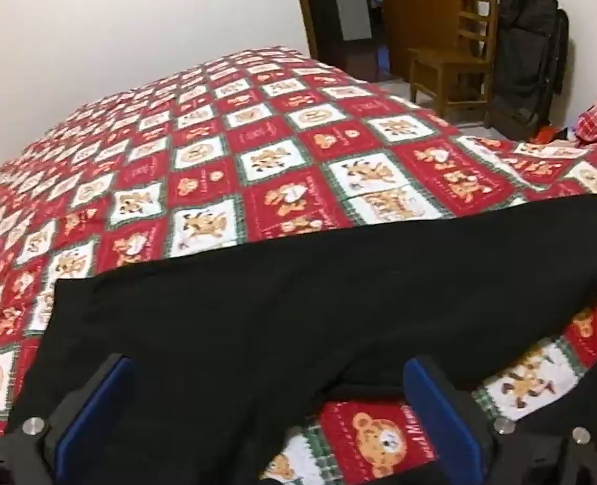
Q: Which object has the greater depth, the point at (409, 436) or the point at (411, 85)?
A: the point at (411, 85)
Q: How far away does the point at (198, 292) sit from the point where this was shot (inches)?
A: 10.1 in
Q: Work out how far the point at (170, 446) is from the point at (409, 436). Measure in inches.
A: 5.8 in
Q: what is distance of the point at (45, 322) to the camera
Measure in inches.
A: 10.3 in
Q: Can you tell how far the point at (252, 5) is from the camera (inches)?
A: 66.2 in
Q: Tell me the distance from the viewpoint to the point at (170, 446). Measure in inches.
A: 6.3 in
